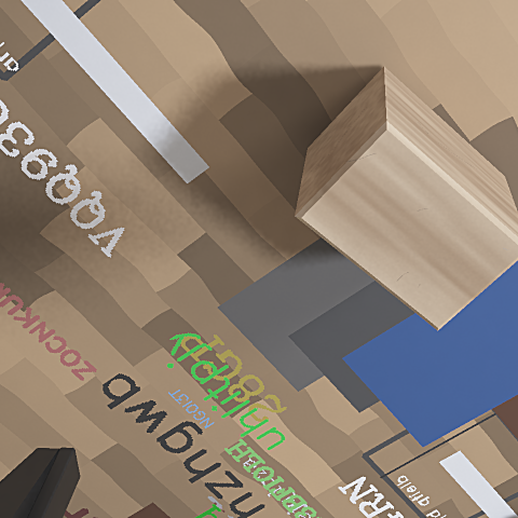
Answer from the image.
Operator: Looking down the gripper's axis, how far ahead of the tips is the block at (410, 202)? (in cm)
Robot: 7.1 cm.
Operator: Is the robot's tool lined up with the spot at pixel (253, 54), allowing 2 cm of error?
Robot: No.
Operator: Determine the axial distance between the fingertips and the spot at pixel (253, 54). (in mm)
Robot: 115 mm.
